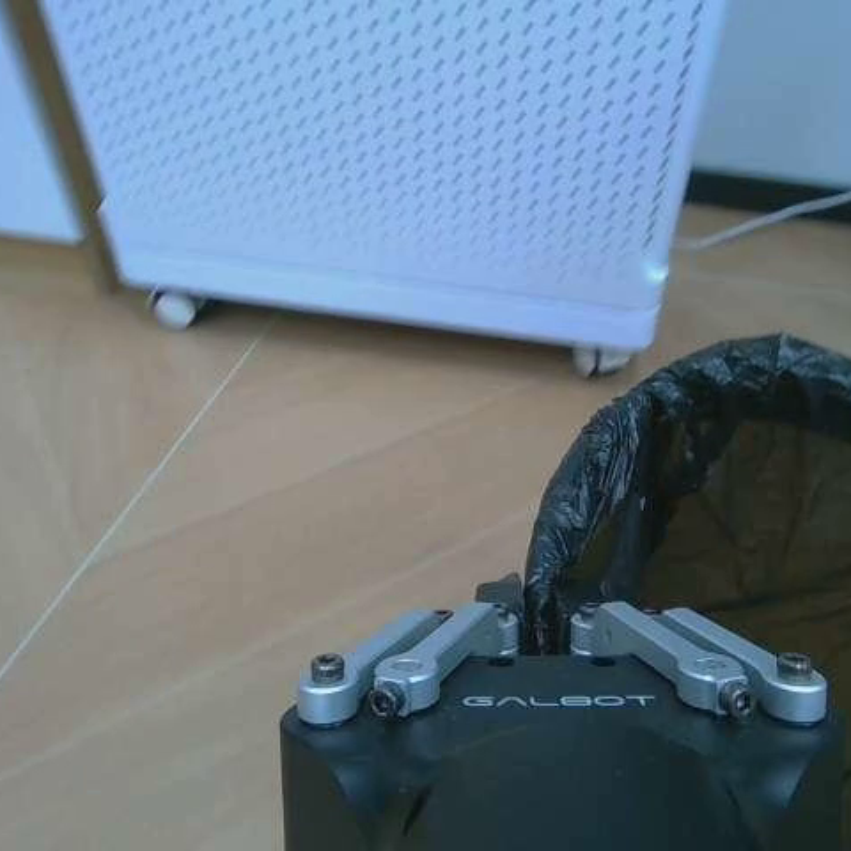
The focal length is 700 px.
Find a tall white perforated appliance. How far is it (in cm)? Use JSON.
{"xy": [449, 163], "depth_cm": 59.7}
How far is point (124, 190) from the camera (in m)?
0.66
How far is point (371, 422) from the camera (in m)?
0.68
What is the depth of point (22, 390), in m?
0.68
